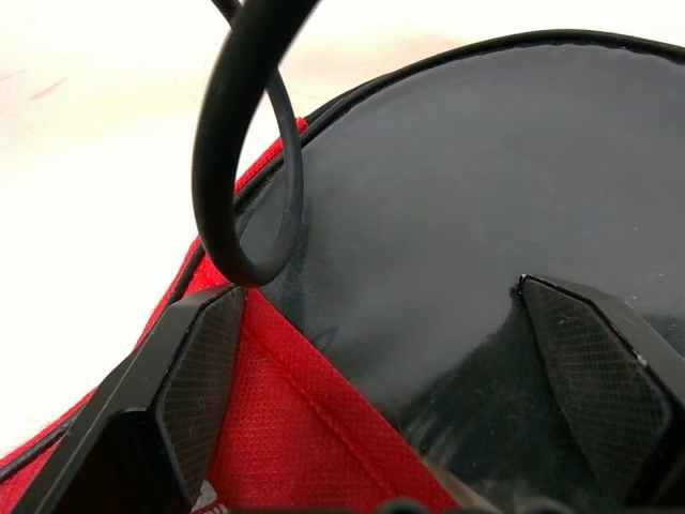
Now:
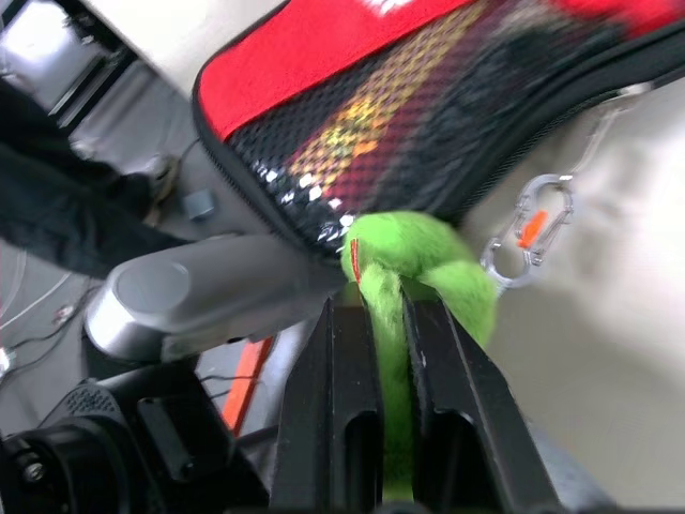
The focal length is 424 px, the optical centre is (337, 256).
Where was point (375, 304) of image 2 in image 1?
moved
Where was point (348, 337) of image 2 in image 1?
on the gripper
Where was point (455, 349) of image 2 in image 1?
on the gripper
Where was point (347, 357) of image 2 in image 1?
on the gripper
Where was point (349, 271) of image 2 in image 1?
moved
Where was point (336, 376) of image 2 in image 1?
on the gripper
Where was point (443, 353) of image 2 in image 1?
on the gripper
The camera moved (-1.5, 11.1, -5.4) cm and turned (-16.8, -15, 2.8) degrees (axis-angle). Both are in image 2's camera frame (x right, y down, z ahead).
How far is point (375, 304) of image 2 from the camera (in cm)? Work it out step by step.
Same point in image 1: it moved, so can't triangulate
Estimated depth ~ 8.3 cm
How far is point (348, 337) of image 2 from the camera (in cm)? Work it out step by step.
Same point in image 1: it moves with the camera, so can't triangulate
Estimated depth ~ 7.2 cm
